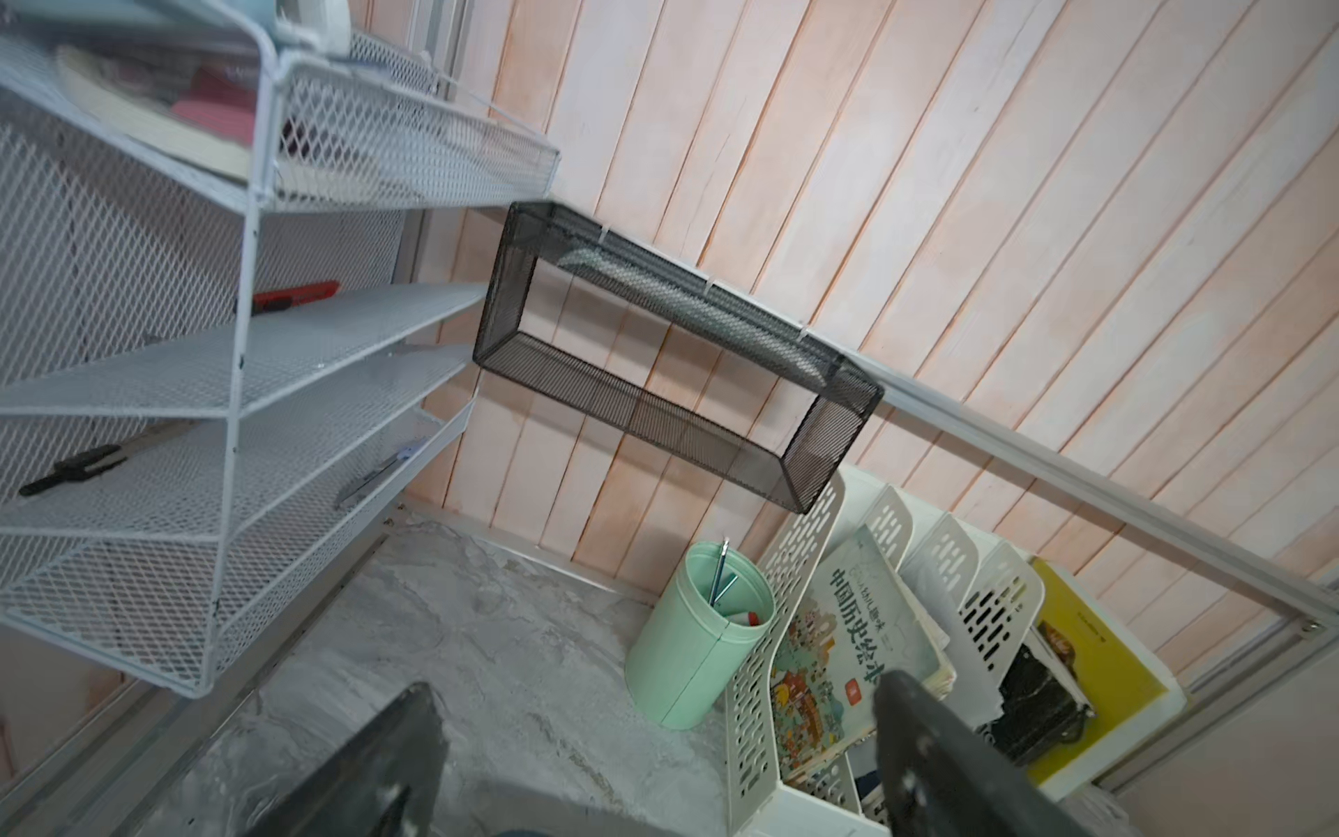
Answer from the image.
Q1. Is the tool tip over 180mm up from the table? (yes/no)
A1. Yes.

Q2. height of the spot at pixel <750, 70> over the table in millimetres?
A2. 544

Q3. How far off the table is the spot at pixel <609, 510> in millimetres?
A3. 74

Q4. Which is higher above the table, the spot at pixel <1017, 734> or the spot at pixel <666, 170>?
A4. spot at pixel <666, 170>

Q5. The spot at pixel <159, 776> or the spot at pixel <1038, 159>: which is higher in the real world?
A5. spot at pixel <1038, 159>

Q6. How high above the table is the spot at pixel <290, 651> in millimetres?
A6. 0

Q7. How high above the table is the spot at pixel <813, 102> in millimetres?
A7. 546

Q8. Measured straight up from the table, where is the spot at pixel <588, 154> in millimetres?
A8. 429

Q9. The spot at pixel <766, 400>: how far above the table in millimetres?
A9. 281

